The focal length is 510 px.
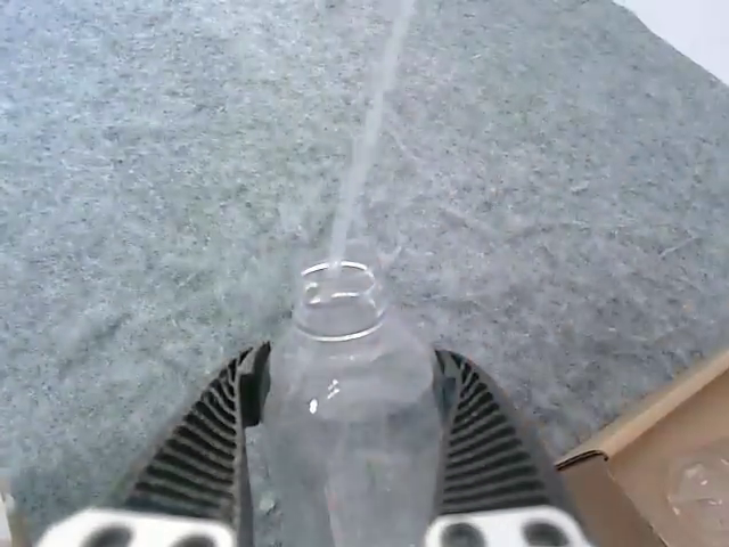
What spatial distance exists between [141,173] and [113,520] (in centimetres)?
22.5

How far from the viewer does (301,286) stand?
0.24 metres

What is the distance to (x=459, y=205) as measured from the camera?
0.909 ft

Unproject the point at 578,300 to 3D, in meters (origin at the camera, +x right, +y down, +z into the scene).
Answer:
(0.102, 0.013, 0.259)

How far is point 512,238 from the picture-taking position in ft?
0.89

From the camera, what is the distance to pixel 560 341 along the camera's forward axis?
0.25m

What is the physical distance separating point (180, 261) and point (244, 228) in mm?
34

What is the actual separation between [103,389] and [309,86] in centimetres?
19.9

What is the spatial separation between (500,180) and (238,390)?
8.61 inches

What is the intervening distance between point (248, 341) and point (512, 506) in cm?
16.7

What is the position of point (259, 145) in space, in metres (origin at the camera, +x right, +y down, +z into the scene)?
(-0.063, -0.070, 0.281)

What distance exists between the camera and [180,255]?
9.63 inches

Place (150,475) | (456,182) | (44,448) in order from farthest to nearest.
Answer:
(456,182) > (44,448) > (150,475)

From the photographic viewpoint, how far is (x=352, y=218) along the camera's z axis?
26.5 centimetres

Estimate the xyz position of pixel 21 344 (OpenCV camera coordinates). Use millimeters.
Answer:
(-150, 30, 218)

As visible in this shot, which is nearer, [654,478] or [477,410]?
[477,410]

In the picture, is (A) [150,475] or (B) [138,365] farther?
(B) [138,365]

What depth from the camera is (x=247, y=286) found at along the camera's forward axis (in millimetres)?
241

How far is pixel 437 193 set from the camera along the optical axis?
0.28 m

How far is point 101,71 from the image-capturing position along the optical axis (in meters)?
0.30

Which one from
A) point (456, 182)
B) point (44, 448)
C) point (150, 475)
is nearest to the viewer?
point (150, 475)

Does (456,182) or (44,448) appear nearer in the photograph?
(44,448)

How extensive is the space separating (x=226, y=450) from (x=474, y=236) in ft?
0.66
